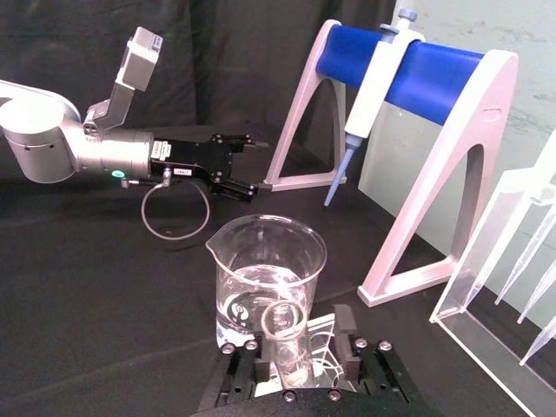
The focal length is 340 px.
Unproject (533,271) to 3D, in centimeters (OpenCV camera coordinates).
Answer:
(48.9, 11.9, 64.6)

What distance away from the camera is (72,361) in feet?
0.994

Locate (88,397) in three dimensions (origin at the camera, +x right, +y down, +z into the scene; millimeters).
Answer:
(-156, 155, 279)

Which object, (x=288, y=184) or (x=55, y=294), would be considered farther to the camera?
(x=288, y=184)

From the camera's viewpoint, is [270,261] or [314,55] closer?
[270,261]

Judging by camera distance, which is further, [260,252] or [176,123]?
[176,123]

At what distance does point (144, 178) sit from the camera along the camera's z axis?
16.43 inches

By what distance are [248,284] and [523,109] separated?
0.652 m

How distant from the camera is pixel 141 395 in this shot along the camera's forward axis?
0.935 ft

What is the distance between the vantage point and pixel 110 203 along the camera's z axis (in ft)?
1.691

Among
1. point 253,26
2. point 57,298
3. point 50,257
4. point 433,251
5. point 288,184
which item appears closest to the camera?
point 57,298

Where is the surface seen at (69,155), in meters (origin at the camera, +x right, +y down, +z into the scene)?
(-0.235, -0.061, 0.385)

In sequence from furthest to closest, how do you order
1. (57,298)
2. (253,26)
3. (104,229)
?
1. (253,26)
2. (104,229)
3. (57,298)

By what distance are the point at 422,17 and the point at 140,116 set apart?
27.07 inches

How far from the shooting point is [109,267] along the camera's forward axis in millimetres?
404

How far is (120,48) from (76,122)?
395 millimetres

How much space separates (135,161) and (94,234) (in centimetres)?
13.2

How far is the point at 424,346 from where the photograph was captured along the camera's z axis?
359 millimetres

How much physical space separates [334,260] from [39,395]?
34.9 cm

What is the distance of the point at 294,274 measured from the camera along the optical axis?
327 millimetres

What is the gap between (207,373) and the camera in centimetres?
30.7

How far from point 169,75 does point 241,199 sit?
48.4 centimetres

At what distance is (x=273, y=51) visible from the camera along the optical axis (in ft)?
2.690
